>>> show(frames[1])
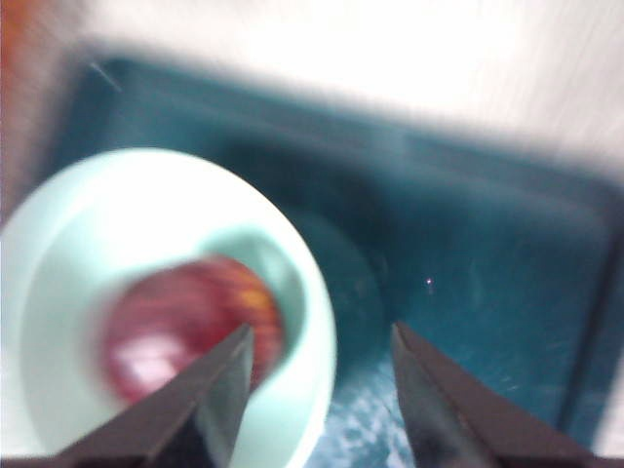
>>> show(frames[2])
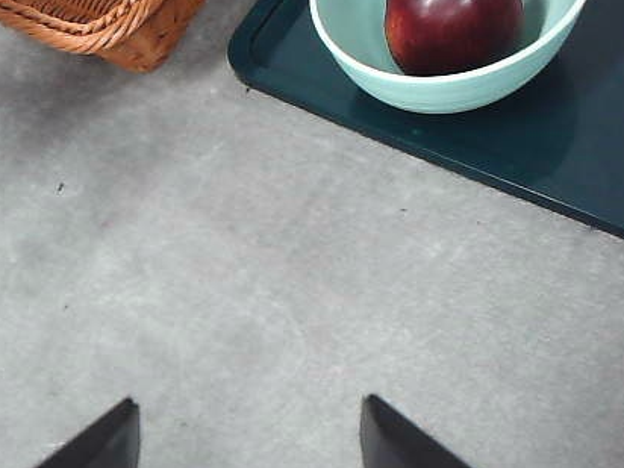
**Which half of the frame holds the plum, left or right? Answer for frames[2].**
right

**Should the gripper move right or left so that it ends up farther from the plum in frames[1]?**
right

